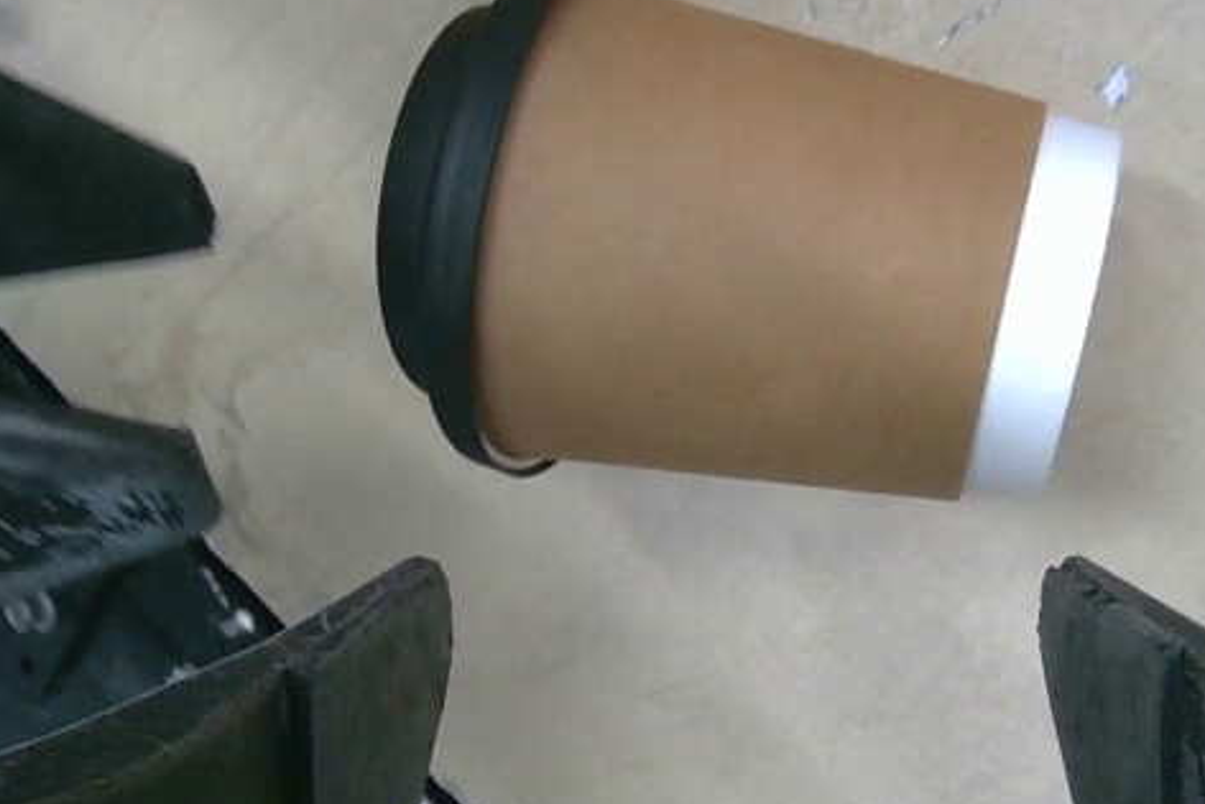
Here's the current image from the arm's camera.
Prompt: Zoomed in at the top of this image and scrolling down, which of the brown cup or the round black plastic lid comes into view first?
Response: the round black plastic lid

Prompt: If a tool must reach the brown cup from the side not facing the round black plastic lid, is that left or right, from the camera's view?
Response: right

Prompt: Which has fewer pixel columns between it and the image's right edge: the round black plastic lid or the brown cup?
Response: the brown cup

